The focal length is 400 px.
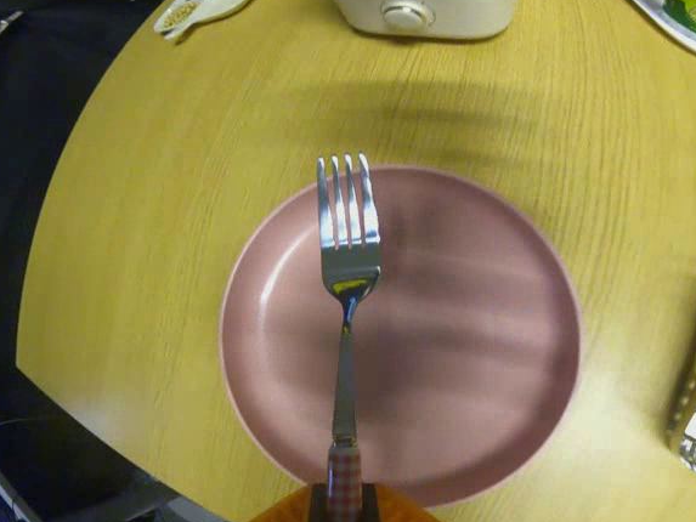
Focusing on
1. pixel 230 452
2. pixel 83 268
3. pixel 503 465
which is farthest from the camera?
pixel 83 268

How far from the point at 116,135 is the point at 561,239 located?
45.2 cm

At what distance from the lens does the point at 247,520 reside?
23.9cm

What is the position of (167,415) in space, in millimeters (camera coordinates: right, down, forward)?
(-153, 141, 283)

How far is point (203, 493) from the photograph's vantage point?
25.7 centimetres

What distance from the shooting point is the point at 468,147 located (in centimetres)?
23.9

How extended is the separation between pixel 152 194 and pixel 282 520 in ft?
1.084

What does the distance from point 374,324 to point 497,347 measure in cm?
7.3

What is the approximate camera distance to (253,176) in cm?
29.3

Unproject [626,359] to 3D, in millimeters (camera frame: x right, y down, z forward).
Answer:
(158, 55, 179)

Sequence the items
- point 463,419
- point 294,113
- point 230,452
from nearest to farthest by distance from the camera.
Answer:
point 463,419, point 230,452, point 294,113

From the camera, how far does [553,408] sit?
17.3 centimetres

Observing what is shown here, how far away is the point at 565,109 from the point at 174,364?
36.0 cm

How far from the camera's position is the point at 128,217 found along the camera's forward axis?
0.341m

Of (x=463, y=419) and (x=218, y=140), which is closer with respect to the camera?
(x=463, y=419)

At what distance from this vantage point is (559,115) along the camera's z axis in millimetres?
221

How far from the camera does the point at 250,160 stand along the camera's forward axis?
29.7 cm

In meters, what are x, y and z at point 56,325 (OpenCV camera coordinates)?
(-0.336, 0.065, 0.365)

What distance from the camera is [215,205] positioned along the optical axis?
0.301 m

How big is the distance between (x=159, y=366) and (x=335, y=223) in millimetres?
217

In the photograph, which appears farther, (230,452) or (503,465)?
(230,452)

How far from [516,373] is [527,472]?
0.071m

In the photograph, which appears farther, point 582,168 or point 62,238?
point 62,238
